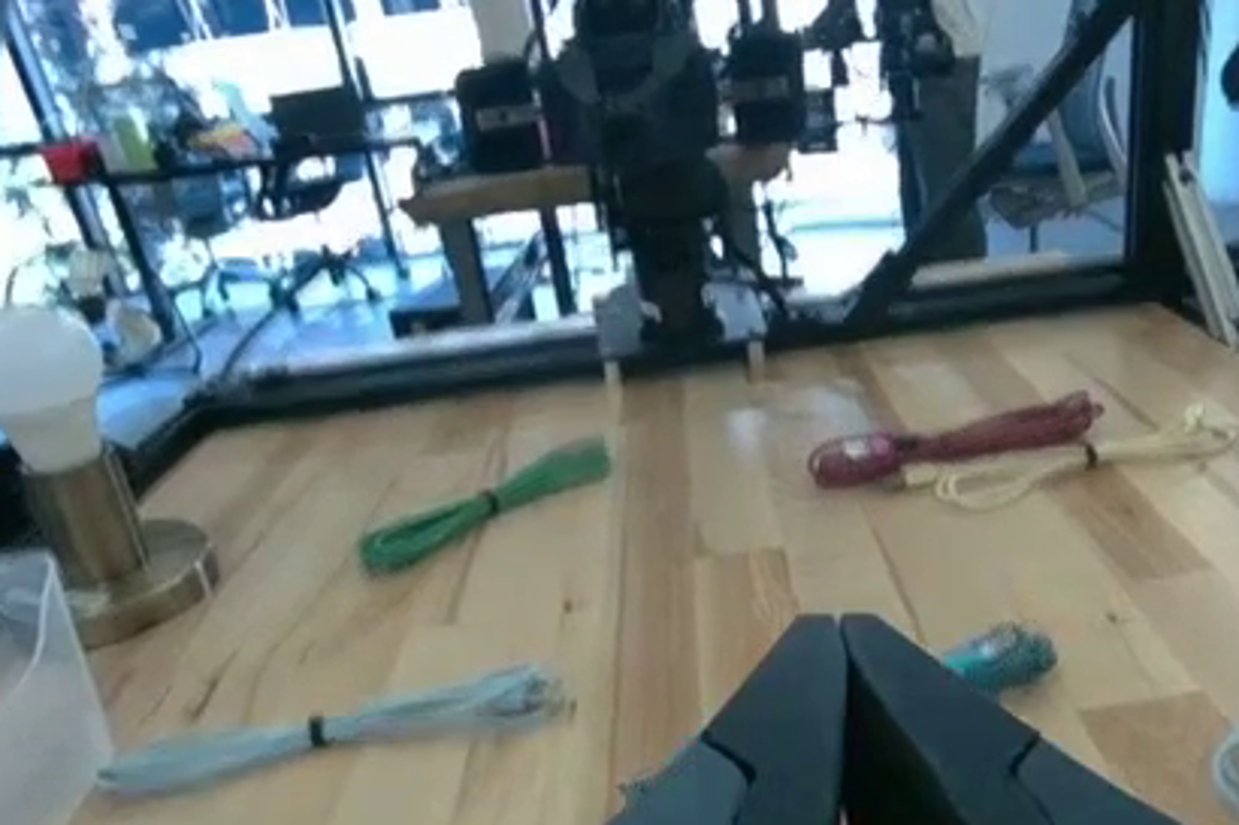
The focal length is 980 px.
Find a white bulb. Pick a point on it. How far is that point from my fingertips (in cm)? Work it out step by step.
Where the fingertips would meet: at (844, 667), depth ≈ 11.0 cm
White bulb: at (25, 352), depth ≈ 43.3 cm
Ahead = object depth - fingertip depth = 43.3 - 11.0 = 32.3 cm
Right of the fingertips ≈ -33.6 cm
Down from the fingertips ≈ -8.4 cm
Total distance = sqrt(ahead^2 + right^2 + down^2) = sqrt(32.3^2 + (-33.6)^2 + (-8.4)^2) = 47.4 cm
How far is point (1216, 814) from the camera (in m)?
0.29
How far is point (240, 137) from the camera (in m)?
3.70
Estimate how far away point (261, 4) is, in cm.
370.7
